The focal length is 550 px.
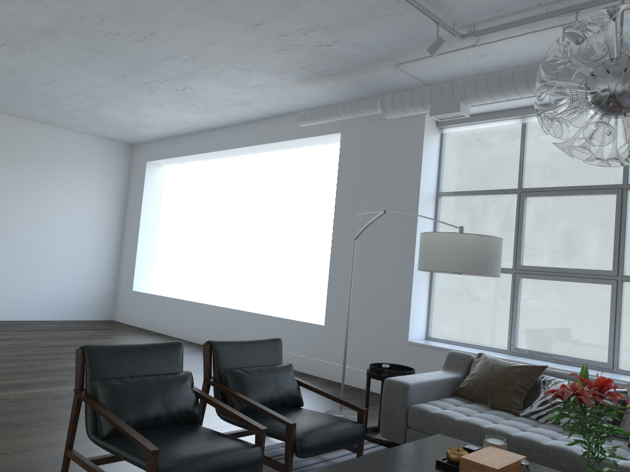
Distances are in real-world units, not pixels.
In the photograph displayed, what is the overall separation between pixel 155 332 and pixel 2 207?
10.1 feet

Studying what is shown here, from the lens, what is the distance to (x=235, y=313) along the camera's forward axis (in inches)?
294

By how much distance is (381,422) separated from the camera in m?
3.67

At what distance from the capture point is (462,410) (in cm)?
350

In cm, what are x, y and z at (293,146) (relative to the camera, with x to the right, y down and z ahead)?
(-29, -122, 742)

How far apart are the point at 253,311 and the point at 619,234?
455 cm

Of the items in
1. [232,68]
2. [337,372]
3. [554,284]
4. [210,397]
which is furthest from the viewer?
[554,284]

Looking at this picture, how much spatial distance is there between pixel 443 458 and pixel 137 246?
26.5 ft

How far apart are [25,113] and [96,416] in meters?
6.95

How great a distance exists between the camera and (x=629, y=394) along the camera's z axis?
3.31 m

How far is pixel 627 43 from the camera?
1.71 meters

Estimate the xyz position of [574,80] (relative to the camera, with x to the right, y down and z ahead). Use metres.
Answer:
(0.94, -0.56, 1.97)

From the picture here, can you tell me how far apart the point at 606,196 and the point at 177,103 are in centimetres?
1584

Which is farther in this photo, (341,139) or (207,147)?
(207,147)

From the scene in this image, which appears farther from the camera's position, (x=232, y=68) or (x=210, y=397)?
(x=232, y=68)

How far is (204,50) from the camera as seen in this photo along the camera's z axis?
17.1ft

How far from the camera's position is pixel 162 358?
10.8 feet

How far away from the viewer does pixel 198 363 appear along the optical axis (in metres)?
6.46

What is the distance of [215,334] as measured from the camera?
7.72 metres

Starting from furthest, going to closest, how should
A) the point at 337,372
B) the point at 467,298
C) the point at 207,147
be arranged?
the point at 467,298, the point at 207,147, the point at 337,372

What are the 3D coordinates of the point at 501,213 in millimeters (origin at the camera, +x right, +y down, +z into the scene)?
(5799, -697, 16944)

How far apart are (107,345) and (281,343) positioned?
4.31 feet

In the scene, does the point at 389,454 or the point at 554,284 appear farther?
the point at 554,284
